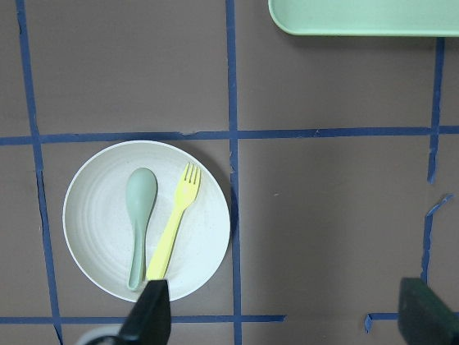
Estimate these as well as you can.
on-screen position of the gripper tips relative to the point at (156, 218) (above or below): below
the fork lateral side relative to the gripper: left
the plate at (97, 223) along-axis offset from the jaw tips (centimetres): 30.3
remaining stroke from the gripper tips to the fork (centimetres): 30.2
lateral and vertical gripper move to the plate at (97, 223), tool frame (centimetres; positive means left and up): (+21.4, -6.0)
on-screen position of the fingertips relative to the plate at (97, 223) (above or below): below
